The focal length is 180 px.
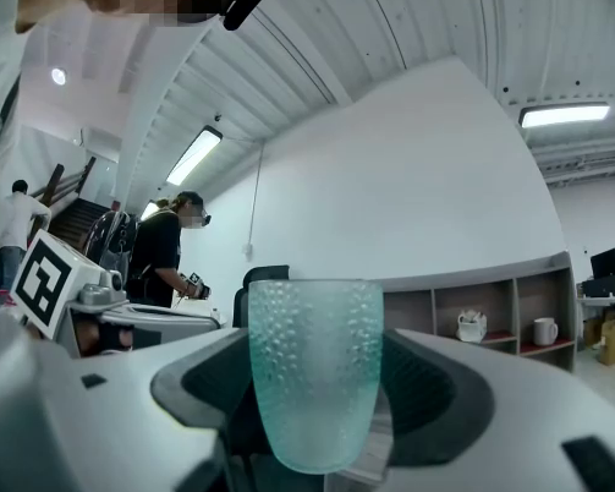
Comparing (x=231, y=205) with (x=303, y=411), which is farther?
(x=231, y=205)

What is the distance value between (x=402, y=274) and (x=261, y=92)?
1843 mm

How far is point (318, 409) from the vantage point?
0.091 m

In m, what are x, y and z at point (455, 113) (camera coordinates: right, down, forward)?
(0.863, -0.767, 0.751)

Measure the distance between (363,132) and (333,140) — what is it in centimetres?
24.5

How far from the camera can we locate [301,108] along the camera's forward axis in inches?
60.12

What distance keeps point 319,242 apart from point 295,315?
1.035m

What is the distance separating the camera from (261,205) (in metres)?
1.591

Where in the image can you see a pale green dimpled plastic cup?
(316, 372)

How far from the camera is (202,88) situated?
1233 mm

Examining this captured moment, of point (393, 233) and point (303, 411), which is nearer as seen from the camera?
point (303, 411)

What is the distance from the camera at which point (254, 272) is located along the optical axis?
1.176 m

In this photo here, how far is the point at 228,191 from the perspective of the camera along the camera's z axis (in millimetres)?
2098

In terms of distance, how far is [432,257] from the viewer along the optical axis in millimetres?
733

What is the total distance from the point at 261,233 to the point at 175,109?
1.619 metres

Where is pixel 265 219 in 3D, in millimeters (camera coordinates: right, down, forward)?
(-343, -216, 1491)

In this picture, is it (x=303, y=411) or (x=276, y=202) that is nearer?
(x=303, y=411)

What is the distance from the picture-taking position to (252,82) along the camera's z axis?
4.112ft
